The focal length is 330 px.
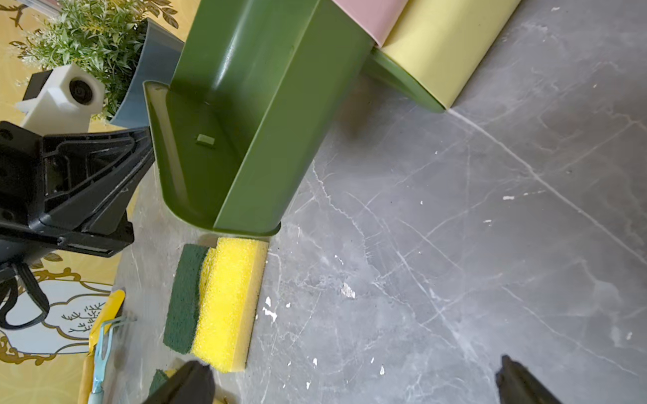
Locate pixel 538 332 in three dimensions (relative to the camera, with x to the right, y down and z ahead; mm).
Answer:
(110, 62, 167)

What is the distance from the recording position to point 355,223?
10.73 inches

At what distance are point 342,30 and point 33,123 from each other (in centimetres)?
22.0

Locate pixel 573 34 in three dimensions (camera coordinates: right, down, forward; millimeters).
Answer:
(147, -92, 184)

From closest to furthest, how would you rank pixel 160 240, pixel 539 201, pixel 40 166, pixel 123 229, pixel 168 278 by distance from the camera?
pixel 539 201 < pixel 40 166 < pixel 123 229 < pixel 168 278 < pixel 160 240

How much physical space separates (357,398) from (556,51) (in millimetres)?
244

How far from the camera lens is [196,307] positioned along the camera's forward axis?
1.310 ft

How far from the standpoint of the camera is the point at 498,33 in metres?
0.201

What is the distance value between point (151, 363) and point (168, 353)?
4.8 cm

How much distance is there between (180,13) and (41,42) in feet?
1.105

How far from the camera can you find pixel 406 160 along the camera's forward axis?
0.817ft

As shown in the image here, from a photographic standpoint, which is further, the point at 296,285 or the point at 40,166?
the point at 296,285

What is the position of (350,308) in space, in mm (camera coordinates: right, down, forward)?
(22, 75, 257)

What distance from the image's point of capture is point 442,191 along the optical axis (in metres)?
0.222

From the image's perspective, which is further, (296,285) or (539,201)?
(296,285)

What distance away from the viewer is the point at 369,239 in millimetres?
258

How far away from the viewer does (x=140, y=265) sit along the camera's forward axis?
1.996 ft

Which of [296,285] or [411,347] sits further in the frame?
[296,285]

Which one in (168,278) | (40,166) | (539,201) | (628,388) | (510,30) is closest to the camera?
(628,388)

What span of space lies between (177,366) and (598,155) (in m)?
0.472

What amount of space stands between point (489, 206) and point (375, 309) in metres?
0.103

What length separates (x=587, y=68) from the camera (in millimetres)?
175

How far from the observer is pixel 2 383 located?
63.5cm
